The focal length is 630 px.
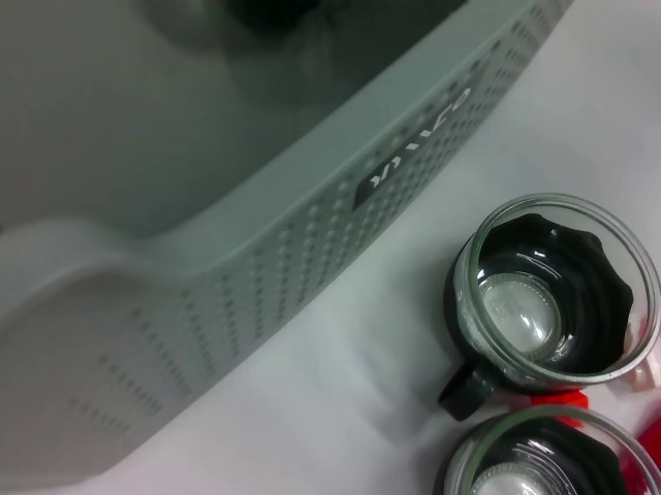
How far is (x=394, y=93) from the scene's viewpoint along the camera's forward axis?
0.408 ft

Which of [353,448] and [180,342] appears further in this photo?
[353,448]

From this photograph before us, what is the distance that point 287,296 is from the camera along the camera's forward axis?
0.682 ft

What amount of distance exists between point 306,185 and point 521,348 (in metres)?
0.190

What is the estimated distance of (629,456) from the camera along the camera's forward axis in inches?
9.75

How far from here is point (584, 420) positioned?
0.800ft

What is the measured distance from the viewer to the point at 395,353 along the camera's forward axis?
0.268 meters

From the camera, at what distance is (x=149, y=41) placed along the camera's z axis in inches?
12.15

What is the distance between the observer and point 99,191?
0.279m

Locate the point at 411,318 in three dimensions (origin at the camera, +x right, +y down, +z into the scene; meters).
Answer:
(0.038, 0.029, 0.274)

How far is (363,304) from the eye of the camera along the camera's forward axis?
0.900 feet

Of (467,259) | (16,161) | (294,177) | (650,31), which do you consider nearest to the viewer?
(294,177)

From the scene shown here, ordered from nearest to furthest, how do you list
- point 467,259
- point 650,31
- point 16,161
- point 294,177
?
point 294,177 < point 467,259 < point 16,161 < point 650,31

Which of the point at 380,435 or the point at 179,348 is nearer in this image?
the point at 179,348

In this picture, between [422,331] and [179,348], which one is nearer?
[179,348]

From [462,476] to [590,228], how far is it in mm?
115

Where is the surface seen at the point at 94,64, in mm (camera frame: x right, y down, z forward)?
(-109, -89, 301)

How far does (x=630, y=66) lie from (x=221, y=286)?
0.289 m

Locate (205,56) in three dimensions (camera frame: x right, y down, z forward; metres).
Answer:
(-0.058, -0.096, 0.309)

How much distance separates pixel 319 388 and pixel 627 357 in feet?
0.394

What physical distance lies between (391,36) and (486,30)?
0.201m

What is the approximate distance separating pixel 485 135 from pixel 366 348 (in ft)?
0.408

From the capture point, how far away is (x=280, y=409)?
0.254 meters
